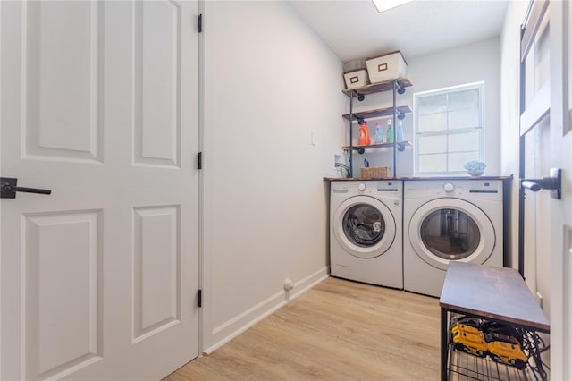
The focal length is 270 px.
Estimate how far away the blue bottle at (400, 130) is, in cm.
292.6
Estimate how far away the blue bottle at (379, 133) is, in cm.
301.9
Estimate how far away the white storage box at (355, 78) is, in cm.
302.1
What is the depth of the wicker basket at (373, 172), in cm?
279.5
